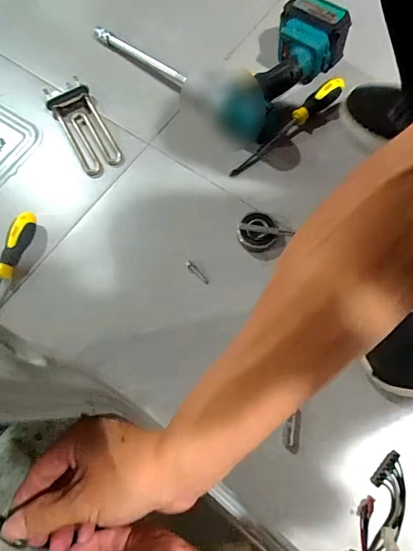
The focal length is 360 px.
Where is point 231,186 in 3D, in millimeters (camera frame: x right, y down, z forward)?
(38, -138, 564)

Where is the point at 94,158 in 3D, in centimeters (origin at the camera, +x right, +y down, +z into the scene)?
(-18.0, -18.7, 58.3)

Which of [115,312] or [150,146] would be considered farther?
[150,146]

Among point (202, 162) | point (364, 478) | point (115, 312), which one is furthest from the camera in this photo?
point (202, 162)

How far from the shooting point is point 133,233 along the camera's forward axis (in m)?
0.542

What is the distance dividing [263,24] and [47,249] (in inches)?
21.39

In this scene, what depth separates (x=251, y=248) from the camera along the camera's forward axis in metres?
0.529

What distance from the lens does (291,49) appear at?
57.1 centimetres

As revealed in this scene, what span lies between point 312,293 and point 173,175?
0.424 meters

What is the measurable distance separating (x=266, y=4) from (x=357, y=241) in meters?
0.816

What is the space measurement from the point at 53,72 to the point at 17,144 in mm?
163

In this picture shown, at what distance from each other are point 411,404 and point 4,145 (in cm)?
71.5

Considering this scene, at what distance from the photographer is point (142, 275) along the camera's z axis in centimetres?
52.5

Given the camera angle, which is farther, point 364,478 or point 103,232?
point 103,232

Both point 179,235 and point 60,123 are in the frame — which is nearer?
point 179,235

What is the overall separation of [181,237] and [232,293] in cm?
11.3

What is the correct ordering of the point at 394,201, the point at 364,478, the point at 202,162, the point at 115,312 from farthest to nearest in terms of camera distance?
the point at 202,162 → the point at 115,312 → the point at 364,478 → the point at 394,201

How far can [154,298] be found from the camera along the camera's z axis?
519mm

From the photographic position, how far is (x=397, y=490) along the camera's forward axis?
29.4cm

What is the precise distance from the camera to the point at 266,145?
1.900 ft

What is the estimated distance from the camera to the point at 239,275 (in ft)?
1.714

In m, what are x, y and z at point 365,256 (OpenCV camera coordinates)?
(0.085, -0.010, 0.194)

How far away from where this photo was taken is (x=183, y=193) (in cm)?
56.3
